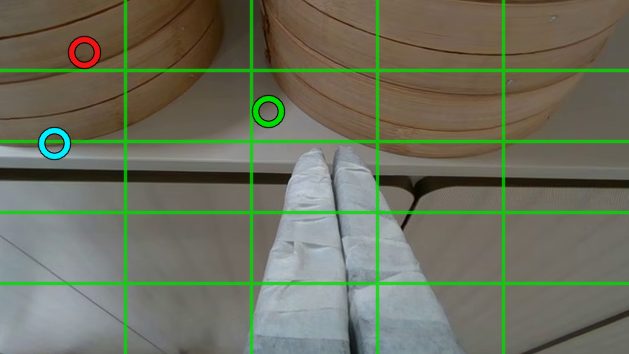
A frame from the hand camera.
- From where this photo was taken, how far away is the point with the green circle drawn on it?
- Approximately 27.1 cm
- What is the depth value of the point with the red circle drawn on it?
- Approximately 20.4 cm
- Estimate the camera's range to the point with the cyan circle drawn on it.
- Approximately 24.8 cm
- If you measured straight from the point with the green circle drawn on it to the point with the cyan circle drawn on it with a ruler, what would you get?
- Approximately 13.7 cm
